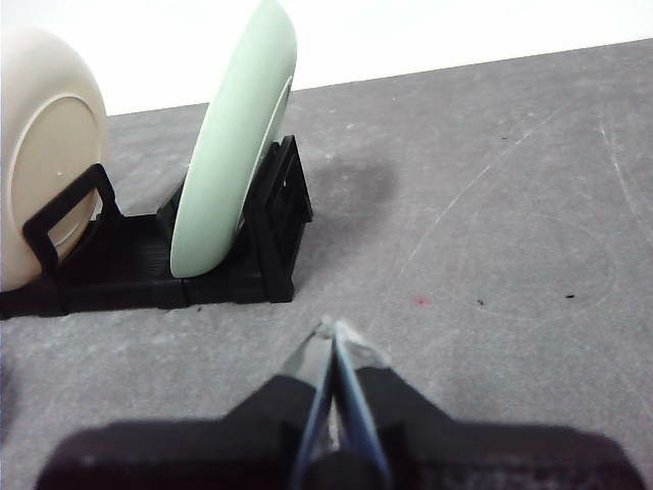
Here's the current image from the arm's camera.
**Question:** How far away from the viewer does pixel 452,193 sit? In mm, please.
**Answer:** 415 millimeters

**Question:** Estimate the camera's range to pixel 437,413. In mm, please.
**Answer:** 83 millimeters

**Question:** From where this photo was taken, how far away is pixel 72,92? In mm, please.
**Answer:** 347 millimeters

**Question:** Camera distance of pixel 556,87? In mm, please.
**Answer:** 572 millimeters

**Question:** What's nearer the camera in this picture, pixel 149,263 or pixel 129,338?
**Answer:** Pixel 129,338

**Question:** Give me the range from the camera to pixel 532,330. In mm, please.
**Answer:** 272 millimeters

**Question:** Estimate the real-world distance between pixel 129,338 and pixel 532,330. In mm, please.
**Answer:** 270 millimeters

